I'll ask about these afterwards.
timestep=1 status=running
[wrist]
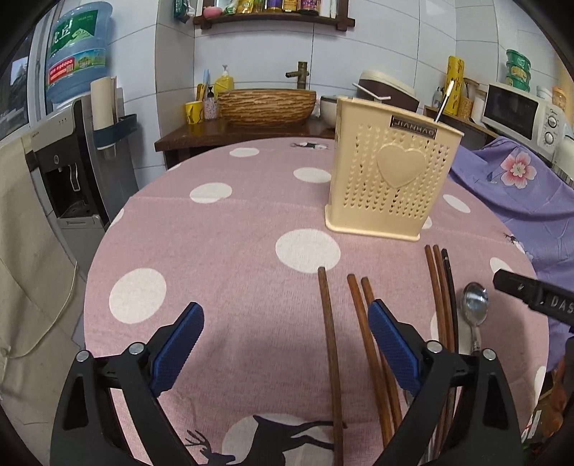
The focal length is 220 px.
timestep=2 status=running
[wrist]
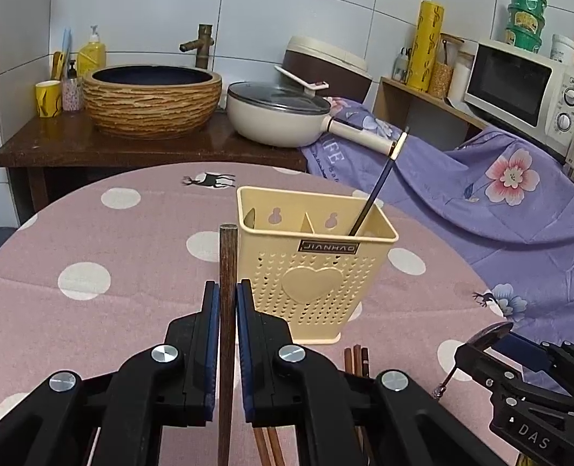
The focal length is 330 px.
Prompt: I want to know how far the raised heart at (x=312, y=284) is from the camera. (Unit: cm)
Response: 30.0 centimetres

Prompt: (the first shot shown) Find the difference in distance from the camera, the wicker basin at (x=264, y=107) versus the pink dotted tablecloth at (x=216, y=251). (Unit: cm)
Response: 38.3 centimetres

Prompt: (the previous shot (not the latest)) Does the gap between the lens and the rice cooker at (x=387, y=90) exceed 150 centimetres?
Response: No

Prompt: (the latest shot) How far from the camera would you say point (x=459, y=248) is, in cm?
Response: 75.3 centimetres

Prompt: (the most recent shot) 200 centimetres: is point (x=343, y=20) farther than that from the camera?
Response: No

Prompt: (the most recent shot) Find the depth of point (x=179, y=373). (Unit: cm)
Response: 7.3 centimetres

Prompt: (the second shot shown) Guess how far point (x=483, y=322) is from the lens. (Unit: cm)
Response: 44.1 centimetres

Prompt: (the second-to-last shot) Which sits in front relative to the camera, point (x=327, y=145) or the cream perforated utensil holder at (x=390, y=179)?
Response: The cream perforated utensil holder at (x=390, y=179)

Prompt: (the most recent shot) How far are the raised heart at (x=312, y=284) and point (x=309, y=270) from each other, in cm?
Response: 1.9 centimetres

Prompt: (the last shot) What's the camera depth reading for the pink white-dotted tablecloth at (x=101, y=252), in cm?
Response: 39.7 centimetres

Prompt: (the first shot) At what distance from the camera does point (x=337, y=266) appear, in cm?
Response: 22.1 centimetres

